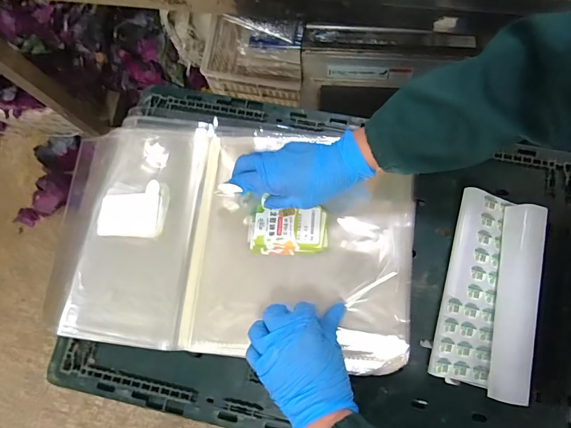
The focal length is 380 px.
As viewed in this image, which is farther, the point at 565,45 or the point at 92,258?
the point at 92,258

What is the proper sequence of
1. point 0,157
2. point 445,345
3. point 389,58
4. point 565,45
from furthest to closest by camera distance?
point 0,157 > point 389,58 > point 445,345 > point 565,45

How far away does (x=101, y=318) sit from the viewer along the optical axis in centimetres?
45.4

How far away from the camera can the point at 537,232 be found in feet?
1.321

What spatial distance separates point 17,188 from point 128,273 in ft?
4.228

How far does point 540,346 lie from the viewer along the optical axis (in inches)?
16.40

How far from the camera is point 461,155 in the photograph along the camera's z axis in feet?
1.232

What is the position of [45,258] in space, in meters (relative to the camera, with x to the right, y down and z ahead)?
(-0.825, 0.153, 1.380)

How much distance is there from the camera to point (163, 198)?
0.474 m

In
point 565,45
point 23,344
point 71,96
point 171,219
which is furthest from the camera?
point 23,344

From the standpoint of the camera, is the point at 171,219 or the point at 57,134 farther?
the point at 57,134

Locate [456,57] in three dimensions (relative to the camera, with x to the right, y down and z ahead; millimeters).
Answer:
(410, -376, 866)

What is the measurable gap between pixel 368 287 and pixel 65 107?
42.67 inches

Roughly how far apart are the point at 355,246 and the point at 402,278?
0.065 meters

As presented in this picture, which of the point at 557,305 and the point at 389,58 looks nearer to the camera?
the point at 557,305

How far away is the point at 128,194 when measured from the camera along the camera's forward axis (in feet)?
1.577

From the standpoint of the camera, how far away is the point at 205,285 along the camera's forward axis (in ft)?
1.496

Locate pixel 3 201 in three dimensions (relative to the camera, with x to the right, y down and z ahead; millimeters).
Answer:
(-1018, -46, 1459)

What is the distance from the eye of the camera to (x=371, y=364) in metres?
0.406

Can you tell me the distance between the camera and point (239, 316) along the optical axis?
0.443 metres

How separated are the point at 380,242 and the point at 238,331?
19.4 centimetres

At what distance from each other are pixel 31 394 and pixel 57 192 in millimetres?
665

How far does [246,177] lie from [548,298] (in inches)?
15.15
